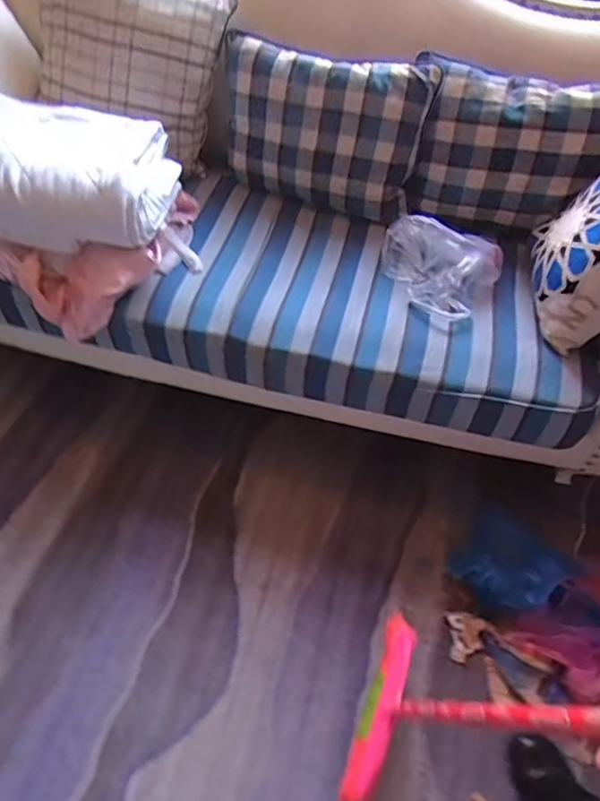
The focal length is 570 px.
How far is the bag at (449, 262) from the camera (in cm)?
125.6
